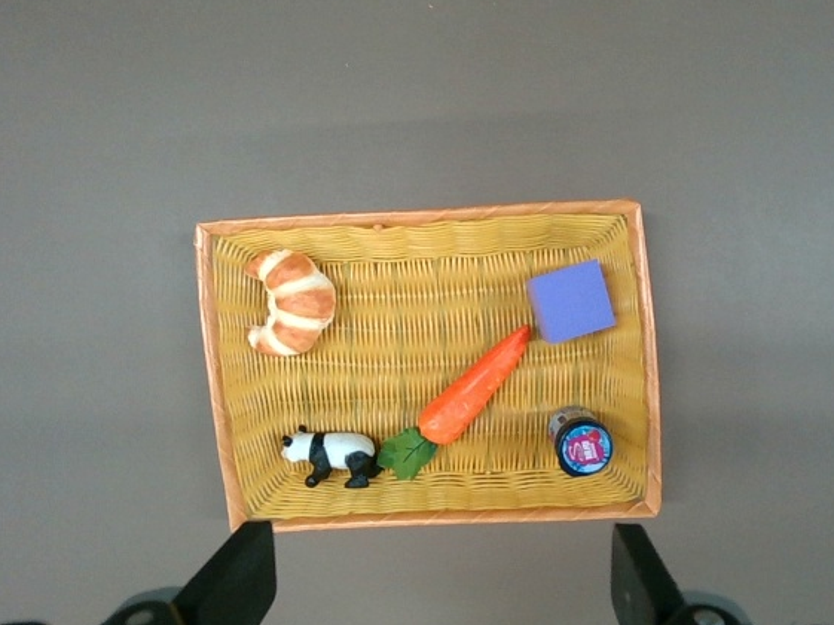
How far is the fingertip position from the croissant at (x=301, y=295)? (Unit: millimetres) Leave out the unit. 399
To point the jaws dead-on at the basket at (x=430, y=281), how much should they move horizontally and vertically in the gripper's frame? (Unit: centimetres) left 3.8 and up 8.3
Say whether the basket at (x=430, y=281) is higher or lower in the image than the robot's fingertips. higher
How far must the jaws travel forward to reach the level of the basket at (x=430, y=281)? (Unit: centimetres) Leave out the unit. 41.3
